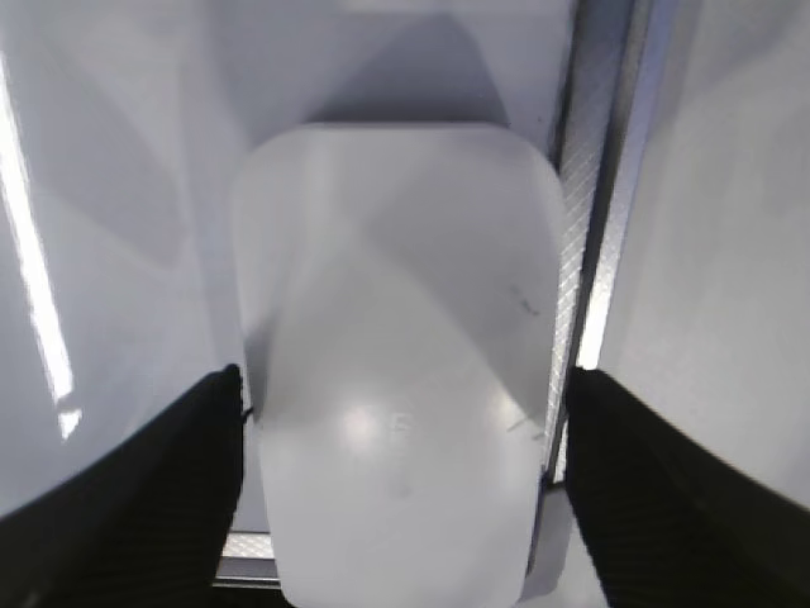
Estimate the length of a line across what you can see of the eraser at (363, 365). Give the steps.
Actual size ≈ 6.2 cm
Opposite edges: (247, 365), (551, 365)
Size in pixels = 551 - 247 = 304 px
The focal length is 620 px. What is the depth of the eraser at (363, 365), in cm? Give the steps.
Depth = focal length · actual size / size in pixels = 620 · 6.2 / 304 = 12.6 cm
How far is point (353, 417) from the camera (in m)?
0.129
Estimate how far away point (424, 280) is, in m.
0.119
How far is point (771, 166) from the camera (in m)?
0.149
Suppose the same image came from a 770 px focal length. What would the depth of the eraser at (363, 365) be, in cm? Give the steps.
Depth = focal length · actual size / size in pixels = 770 · 6.2 / 304 = 15.7 cm
